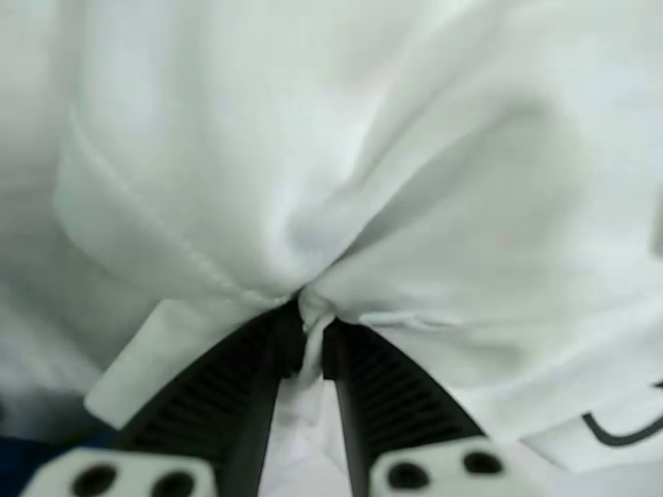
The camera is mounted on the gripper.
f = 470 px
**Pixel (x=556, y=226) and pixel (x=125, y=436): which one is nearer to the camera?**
pixel (x=125, y=436)

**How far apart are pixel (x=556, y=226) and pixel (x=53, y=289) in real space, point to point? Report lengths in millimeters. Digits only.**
135

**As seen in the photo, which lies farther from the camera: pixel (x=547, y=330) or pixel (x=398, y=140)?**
pixel (x=547, y=330)

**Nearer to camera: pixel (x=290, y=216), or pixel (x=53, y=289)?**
pixel (x=53, y=289)

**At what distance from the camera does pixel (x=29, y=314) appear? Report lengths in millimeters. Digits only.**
104

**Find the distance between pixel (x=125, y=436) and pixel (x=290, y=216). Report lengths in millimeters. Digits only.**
64

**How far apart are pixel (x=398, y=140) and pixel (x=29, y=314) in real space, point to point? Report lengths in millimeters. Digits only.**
97

